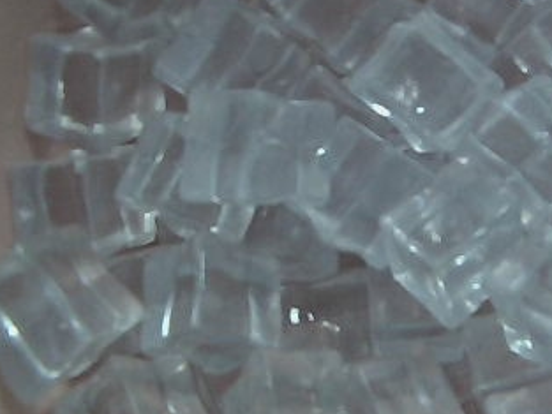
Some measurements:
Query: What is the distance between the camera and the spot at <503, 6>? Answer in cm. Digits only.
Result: 17.5
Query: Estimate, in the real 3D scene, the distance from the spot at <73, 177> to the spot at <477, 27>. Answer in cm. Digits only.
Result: 9.3
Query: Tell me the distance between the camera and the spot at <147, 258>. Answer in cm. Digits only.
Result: 17.3
